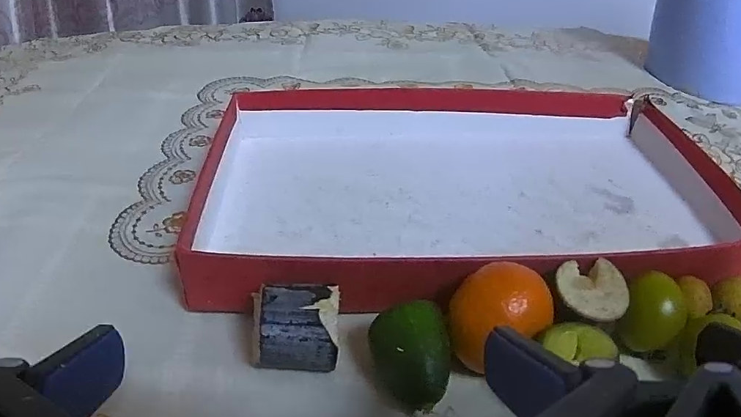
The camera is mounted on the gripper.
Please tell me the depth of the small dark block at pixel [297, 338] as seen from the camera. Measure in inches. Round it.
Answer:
That's 8 inches.
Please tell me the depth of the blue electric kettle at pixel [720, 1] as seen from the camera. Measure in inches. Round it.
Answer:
That's 17 inches.
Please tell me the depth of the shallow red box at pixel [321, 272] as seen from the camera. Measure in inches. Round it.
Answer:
That's 9 inches.
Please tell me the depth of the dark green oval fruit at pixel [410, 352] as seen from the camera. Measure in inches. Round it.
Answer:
That's 7 inches.
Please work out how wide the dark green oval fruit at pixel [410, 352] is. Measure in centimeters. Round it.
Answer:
I'd estimate 3 centimeters.
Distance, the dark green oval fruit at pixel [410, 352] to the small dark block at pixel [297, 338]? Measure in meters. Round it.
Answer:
My estimate is 0.04 meters.
